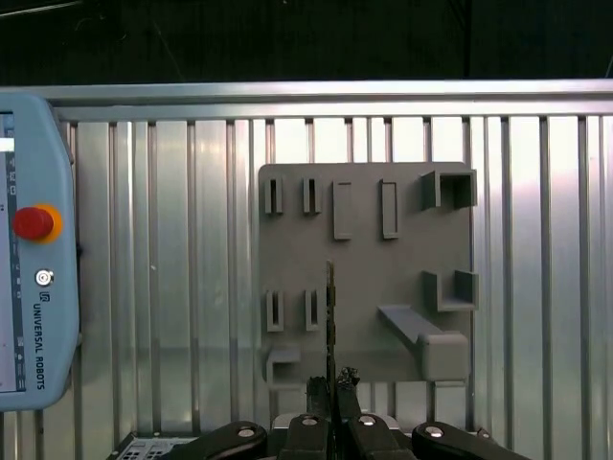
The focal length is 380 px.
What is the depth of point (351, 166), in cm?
37.4
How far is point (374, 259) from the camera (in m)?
0.37
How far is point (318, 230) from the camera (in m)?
0.37
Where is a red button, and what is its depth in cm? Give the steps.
Location: (33, 222)
Opposite edges: (33, 207), (33, 240)
Size in the image = 240 - 207 = 33 px
Real size: about 2.8 cm
Distance = focal length * real size / size in the image = 380 * 2.8 / 33 = 32.2 cm
